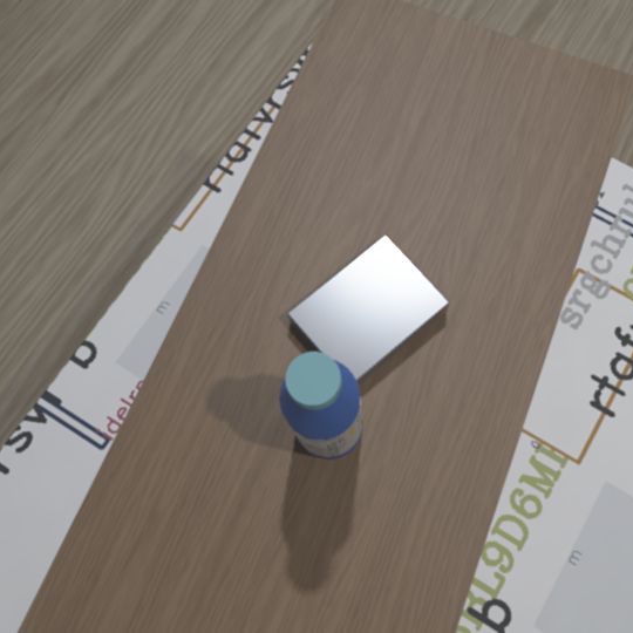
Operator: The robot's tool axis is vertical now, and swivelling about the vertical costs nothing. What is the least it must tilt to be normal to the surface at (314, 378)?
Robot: about 0°
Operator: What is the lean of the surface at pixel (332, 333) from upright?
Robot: about 90°
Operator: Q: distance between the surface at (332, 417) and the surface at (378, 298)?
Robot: about 15 centimetres
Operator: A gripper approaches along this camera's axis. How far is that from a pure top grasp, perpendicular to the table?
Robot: about 19°
